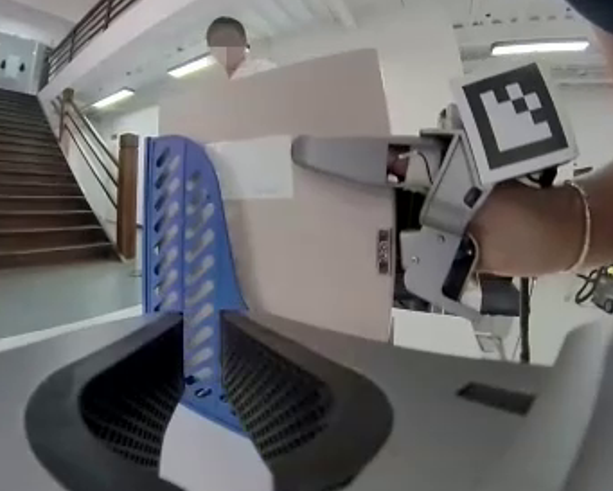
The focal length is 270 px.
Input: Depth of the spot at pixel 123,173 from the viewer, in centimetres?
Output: I'd estimate 211.5 centimetres.
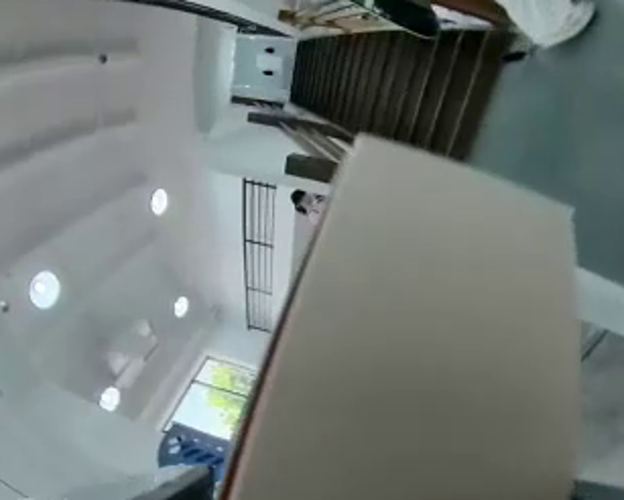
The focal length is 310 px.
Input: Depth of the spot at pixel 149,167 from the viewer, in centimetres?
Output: I'd estimate 751.2 centimetres.
